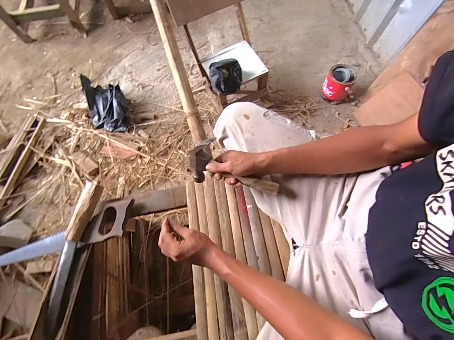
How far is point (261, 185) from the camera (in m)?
0.459
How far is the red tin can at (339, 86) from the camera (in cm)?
123.9
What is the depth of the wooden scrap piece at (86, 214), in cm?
55.1
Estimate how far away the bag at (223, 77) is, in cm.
106.1
